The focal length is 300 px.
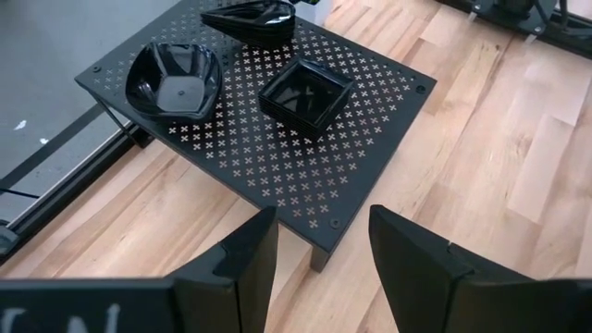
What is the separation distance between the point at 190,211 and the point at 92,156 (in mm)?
160

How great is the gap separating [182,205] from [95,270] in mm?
123

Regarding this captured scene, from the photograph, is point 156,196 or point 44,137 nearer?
point 156,196

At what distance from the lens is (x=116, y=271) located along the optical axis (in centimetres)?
35.5

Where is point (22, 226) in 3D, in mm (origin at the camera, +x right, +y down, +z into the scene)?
(-340, 70, 365)

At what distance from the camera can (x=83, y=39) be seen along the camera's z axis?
5.699ft

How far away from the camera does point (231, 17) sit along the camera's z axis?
309mm

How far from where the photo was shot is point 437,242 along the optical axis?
0.07 meters

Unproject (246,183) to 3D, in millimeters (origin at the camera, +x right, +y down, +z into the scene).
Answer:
(-45, 12, 259)

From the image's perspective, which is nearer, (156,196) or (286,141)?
(286,141)

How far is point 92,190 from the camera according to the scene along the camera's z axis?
402 millimetres

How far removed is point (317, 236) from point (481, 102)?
1.302 ft

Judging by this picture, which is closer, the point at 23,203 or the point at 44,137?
the point at 23,203

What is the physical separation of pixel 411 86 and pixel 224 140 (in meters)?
0.20

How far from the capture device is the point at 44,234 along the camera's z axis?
0.37m

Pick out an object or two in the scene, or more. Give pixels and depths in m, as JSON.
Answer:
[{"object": "square plate", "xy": [305, 92], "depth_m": 0.272}]

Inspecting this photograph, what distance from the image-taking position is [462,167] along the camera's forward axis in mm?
420

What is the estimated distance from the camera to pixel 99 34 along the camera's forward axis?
175.4 centimetres
